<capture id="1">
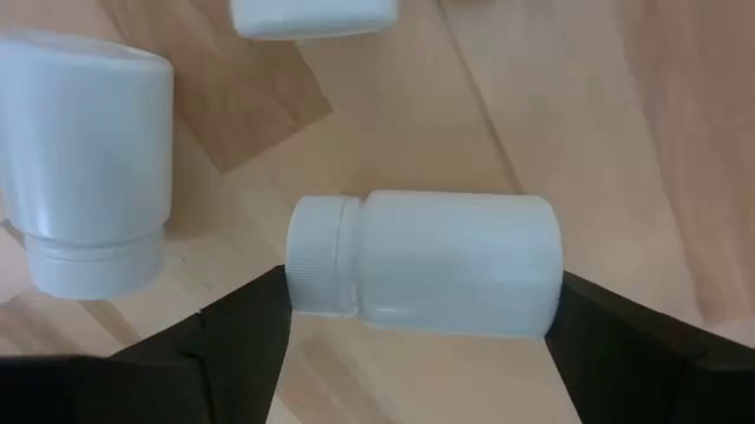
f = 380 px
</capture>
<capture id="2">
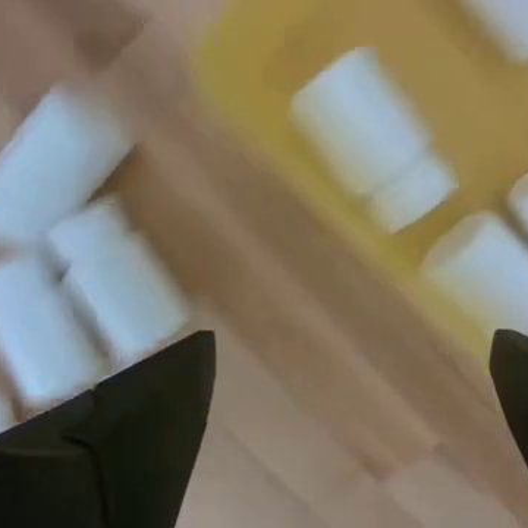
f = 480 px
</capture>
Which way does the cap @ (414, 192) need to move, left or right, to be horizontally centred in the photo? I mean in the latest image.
left
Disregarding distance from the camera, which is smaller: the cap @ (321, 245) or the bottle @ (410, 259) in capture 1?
the cap
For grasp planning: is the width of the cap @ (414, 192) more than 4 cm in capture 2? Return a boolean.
false
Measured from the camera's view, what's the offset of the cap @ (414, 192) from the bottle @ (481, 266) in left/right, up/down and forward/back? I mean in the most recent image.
left 2.9 cm, up 3.0 cm, back 0.3 cm
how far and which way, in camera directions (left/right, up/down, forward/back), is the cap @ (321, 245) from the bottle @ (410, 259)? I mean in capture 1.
left 2.2 cm, up 0.3 cm, forward 0.3 cm
